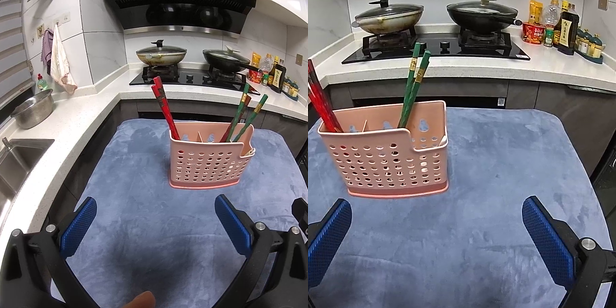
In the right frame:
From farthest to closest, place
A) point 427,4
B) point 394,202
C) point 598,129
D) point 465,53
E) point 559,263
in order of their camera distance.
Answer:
point 427,4, point 598,129, point 465,53, point 394,202, point 559,263

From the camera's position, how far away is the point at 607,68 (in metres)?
0.820

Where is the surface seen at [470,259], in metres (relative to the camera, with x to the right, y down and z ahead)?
(0.015, 0.152, 0.279)

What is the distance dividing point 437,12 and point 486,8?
1.206 feet

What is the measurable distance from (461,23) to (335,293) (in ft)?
3.180

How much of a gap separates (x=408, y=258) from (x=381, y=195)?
0.403 feet

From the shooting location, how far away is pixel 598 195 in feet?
3.991

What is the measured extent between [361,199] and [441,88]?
496 mm

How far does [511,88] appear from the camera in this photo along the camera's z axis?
0.720 m

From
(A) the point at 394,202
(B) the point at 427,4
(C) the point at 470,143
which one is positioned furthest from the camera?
(B) the point at 427,4

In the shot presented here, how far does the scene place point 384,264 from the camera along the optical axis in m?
0.263

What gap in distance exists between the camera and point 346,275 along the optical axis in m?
0.238

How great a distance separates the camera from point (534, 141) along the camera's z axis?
1.539 ft

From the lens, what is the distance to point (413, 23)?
779 millimetres

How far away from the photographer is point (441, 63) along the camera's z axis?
663mm

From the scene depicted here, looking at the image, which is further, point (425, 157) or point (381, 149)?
point (425, 157)

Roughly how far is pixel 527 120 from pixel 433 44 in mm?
582

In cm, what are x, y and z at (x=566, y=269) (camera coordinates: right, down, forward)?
(4.4, 4.7, 6.9)

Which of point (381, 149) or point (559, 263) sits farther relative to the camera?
point (381, 149)

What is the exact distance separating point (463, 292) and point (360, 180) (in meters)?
0.234

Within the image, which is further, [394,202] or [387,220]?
[394,202]

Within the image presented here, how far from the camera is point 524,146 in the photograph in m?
0.455

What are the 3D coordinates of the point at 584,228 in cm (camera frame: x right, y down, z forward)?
(21.7, 13.2, 30.9)
